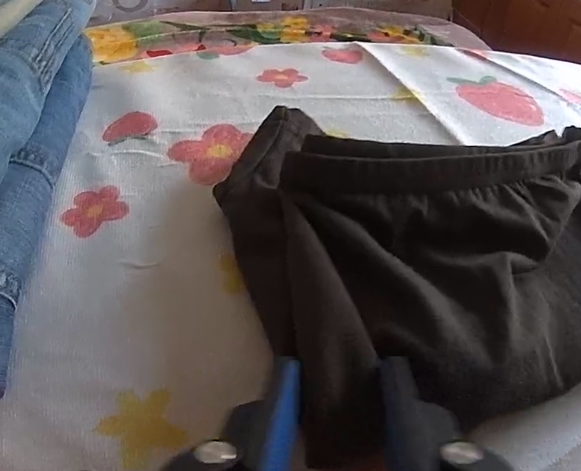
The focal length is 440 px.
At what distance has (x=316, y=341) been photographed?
12.0cm

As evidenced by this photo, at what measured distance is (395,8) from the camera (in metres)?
1.824

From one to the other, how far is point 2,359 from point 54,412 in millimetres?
28

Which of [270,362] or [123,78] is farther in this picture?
[123,78]

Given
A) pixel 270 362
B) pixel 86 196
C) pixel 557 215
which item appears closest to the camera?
pixel 270 362

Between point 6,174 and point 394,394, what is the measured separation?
0.177 metres

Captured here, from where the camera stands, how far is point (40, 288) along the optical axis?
160 mm

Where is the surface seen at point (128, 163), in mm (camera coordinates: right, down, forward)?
(-86, -38, 219)

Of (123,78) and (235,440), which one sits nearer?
(235,440)

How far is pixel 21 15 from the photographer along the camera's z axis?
168mm

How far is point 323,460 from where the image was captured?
0.112 metres

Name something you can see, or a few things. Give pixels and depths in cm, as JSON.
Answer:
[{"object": "folded black fabric pants", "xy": [440, 273], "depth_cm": 14.1}, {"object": "white strawberry-and-flower print blanket", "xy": [152, 301], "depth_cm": 15.9}]

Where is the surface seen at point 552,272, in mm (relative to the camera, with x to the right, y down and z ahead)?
(108, 14, 157)

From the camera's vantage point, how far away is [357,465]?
0.385 feet

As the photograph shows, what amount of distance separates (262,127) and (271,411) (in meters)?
0.149

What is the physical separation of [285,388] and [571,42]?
172.9 cm

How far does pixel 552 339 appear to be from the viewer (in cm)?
13.4

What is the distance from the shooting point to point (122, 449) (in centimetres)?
11.8
